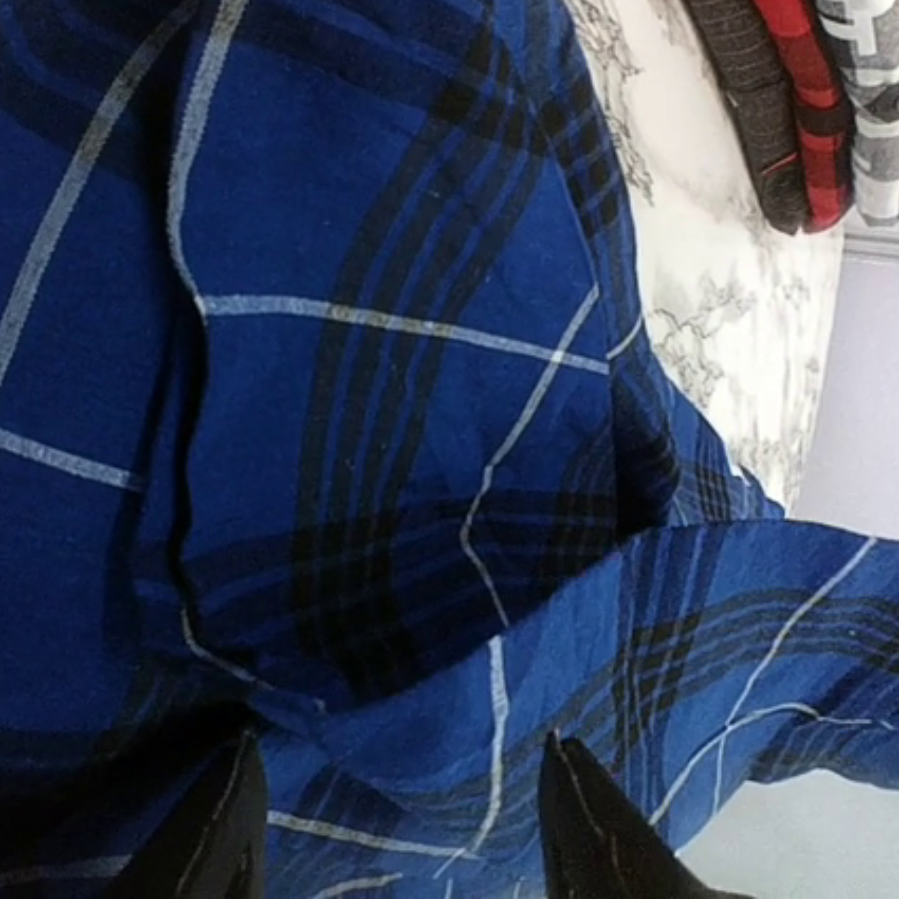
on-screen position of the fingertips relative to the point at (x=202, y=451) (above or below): Below
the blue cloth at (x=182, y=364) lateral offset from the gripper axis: Left by 37 millimeters
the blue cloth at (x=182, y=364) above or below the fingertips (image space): Above
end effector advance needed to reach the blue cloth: 46 millimeters
